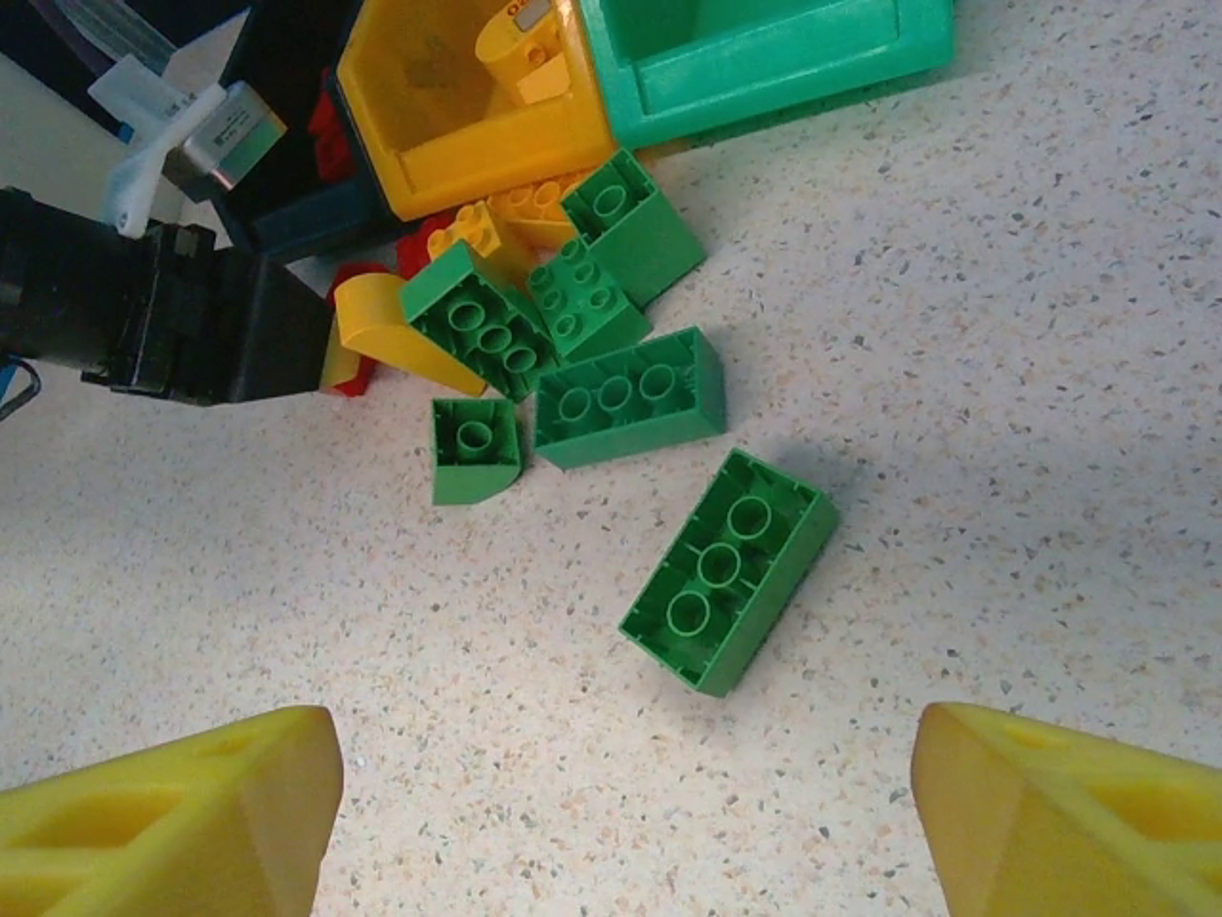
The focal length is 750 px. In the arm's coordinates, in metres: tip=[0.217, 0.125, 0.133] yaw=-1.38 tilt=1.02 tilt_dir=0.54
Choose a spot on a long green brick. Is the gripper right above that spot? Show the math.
Long green brick: pixel (732, 568)
Going straight down, the gripper lands at: (867, 792)
Gap right in the image ≈ -0.029 m
Gap up in the image ≈ 0.063 m
Image right, in the arm's axes = (cos(yaw), sin(yaw)) = (cos(-1.38), sin(-1.38)) = (0.190, -0.982)
Image up, in the arm's axes = (-sin(yaw), cos(yaw)) = (0.982, 0.190)
Move = gap right × image right + gap up × image up = -0.029 × (0.190, -0.982) + 0.063 × (0.982, 0.190) = (0.056, 0.040) m
New position = tip + move = (0.217, 0.125) + (0.056, 0.040) = (0.273, 0.165) m
Distance to move = √(0.056² + 0.040²) = 0.069 m
Lined up (within 0.02 m)? 0.069 ≥ 0.02, so no
